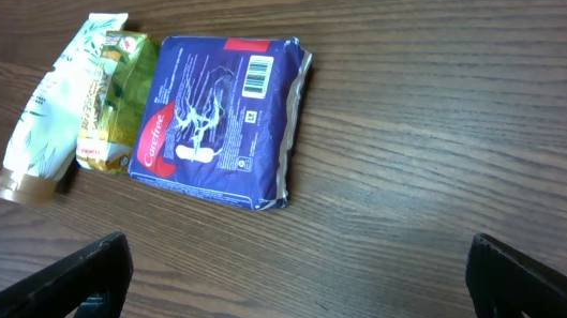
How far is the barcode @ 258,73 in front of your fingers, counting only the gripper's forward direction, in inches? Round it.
7 inches
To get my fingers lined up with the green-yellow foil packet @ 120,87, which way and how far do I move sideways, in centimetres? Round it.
16 centimetres left
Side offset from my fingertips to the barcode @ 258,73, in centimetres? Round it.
3 centimetres left
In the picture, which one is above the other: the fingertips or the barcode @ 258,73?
the barcode @ 258,73
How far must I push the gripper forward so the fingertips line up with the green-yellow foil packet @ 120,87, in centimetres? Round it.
22 centimetres
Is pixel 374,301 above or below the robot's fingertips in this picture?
below
